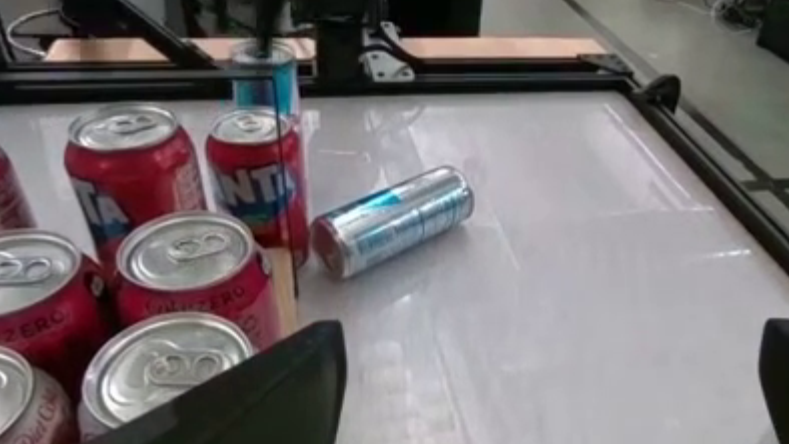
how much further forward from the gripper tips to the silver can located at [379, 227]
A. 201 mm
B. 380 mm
B. 380 mm

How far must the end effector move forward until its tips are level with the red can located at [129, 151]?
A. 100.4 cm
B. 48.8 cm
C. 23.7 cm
C. 23.7 cm

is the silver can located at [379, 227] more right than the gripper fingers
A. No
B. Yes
A. No

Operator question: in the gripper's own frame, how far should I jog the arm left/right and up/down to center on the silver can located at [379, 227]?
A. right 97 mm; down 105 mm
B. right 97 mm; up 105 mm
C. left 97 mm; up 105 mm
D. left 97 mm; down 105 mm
D. left 97 mm; down 105 mm

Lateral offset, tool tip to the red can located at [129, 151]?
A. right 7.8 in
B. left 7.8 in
B. left 7.8 in

